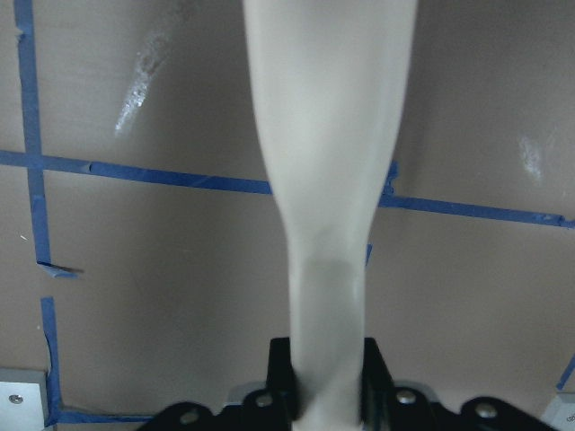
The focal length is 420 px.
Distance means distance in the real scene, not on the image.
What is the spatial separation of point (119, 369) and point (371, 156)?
0.321m

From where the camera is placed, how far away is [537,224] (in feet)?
1.097

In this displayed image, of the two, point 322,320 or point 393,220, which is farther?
point 393,220

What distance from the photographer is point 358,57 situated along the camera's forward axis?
0.403 feet

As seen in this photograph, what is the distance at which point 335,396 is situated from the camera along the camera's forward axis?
0.135m

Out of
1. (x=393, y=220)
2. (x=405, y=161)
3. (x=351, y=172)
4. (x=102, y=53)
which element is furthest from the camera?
(x=393, y=220)

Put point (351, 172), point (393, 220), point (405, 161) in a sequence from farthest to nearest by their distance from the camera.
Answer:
point (393, 220), point (405, 161), point (351, 172)

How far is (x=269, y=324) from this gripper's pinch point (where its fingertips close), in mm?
197

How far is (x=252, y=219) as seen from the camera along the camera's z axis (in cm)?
30.9

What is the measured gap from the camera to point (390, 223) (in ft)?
1.053

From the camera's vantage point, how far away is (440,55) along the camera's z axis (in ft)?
0.888

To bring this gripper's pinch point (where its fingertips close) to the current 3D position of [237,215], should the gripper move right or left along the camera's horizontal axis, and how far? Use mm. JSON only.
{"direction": "left", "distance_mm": 51}

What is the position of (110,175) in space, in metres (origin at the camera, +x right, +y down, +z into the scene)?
(-0.123, -0.028, 0.285)

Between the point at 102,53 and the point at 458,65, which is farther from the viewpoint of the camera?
the point at 458,65

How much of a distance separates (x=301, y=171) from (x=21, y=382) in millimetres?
341

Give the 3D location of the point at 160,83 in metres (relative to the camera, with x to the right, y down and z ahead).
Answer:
(-0.082, -0.084, 0.263)

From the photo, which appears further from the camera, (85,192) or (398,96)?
(85,192)

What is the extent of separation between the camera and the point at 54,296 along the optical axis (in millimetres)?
321

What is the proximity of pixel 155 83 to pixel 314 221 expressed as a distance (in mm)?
180

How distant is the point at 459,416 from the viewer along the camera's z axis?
4.37 inches

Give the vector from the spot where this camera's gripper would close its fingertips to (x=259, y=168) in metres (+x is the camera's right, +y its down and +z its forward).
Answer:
(-0.034, -0.092, 0.132)

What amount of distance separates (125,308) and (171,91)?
0.176 m

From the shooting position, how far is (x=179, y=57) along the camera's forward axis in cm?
25.7

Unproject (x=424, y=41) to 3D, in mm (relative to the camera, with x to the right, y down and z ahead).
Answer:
(86, -112, 266)

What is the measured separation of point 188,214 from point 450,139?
0.641 feet

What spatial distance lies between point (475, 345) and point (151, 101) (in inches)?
13.58

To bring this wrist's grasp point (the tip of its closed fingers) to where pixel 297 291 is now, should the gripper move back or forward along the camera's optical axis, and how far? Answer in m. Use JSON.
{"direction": "back", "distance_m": 0.023}
